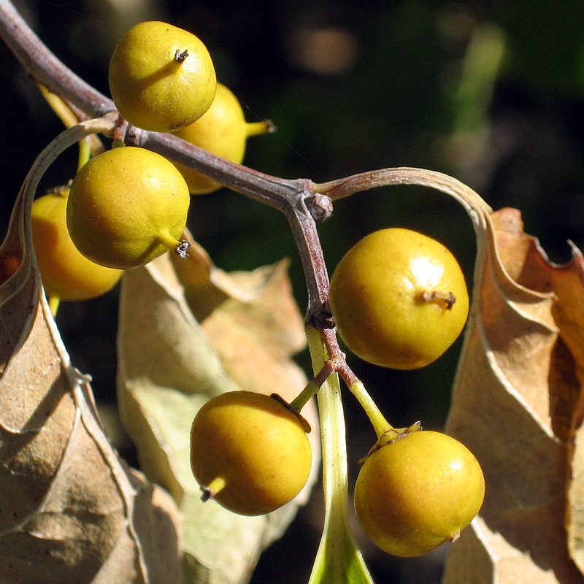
1. I'm checking: the green stem @ (370, 409) further than 1 inch from the camera?
Yes.
2. In this photo, does the spot at (6, 323) lie less than 1 inch from the point the shot was taken from?
No.
3. Report the depth value at the spot at (49, 355). No need to be exact.
Approximately 3 inches.
4. The spot at (123, 136) is how far from the camera? No need to be exact.
Approximately 3 inches.
5. need distance the spot at (6, 323) to the cluster of yellow berries @ (364, 303)
No need to be exact.
Approximately 1 inch.
